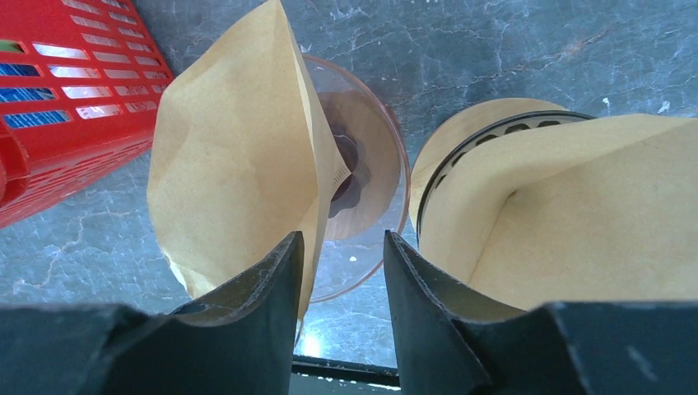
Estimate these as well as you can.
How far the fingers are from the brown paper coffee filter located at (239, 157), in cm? 5.4 centimeters in a straight line.
